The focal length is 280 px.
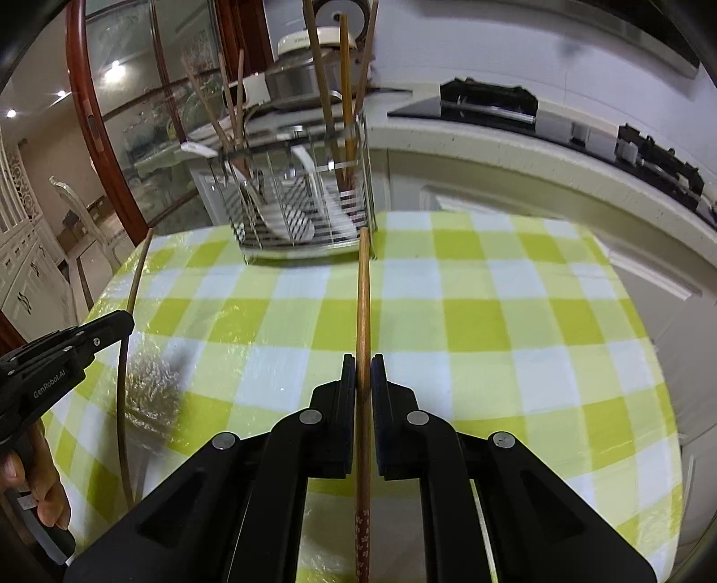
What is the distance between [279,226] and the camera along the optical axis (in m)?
0.267

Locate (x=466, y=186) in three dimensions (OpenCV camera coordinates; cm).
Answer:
(16.9, -17.6, 39.7)

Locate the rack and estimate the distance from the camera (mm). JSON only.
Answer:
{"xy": [304, 197], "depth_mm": 244}

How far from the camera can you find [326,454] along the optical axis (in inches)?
2.67

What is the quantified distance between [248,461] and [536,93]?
1.015 m

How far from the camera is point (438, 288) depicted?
0.260 m

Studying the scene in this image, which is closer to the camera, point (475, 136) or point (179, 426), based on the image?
point (179, 426)

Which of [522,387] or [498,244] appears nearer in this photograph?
[522,387]

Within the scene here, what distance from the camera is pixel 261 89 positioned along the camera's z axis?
26.94 inches

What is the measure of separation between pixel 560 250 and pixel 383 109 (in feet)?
1.447

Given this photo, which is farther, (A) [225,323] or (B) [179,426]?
(A) [225,323]

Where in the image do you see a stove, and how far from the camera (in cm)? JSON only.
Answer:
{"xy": [488, 103], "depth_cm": 42.5}

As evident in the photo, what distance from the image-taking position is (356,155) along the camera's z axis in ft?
0.705

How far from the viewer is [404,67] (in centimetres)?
70.7

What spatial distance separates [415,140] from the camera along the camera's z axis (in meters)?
0.359

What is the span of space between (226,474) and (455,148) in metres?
0.416

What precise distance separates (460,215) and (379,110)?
32.4 cm

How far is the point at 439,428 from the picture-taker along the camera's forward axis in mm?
73

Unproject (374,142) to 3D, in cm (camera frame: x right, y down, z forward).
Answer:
(2.3, -24.6, 39.6)
